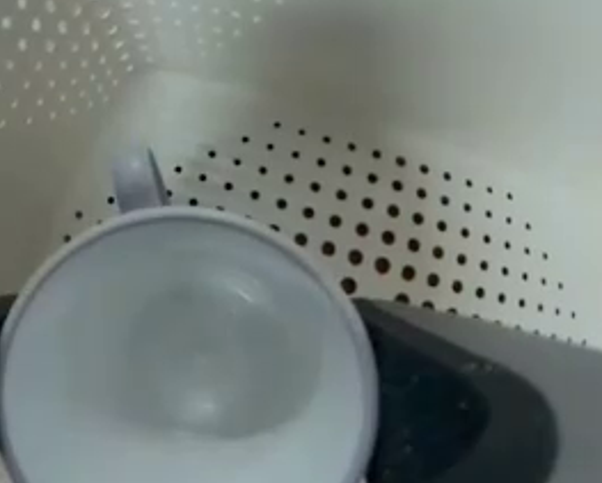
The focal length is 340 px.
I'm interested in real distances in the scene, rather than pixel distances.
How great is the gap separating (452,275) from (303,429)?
0.436ft

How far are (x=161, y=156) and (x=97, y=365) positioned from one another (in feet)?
0.40

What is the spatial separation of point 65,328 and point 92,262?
0.055 feet

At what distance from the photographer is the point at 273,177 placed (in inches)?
6.92

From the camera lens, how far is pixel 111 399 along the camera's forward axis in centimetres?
7.2

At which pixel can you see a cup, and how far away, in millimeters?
[184, 401], 79 millimeters

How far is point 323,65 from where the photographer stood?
0.482ft

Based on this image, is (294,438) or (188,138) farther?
(188,138)

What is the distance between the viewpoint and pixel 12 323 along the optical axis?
6.0 centimetres

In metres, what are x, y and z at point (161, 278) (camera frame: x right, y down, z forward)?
(-0.031, 0.010, 0.076)

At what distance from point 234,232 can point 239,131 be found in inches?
4.48

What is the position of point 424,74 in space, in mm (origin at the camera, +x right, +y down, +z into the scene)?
(57, -67, 140)

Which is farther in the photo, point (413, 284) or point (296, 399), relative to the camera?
point (413, 284)

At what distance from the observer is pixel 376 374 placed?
84 mm

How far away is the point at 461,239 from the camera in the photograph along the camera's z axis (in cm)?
19.1

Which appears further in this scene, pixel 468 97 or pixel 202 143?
pixel 202 143

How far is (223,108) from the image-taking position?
0.17 m

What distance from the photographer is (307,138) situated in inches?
7.19
